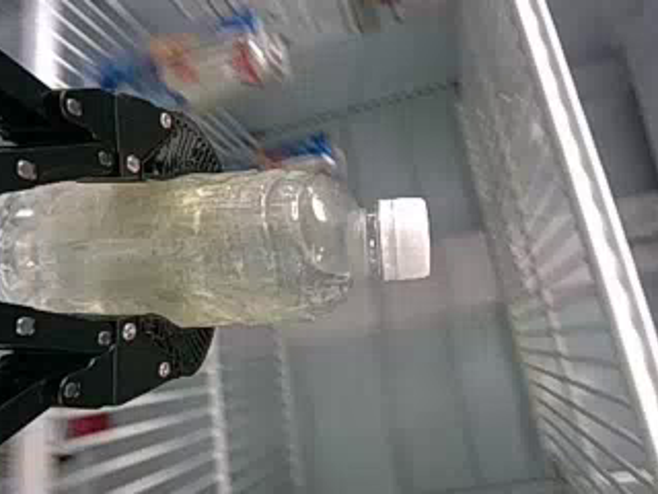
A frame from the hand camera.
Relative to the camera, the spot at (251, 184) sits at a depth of 6.0 inches.
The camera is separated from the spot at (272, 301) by 6.0 inches.
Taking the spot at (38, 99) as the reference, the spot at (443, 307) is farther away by 15.5 inches.
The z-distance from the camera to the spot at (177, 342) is 6.2 inches.
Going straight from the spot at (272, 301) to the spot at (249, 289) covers 0.3 inches.
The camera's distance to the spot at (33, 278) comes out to 6.0 inches.
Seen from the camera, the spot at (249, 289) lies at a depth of 5.9 inches.
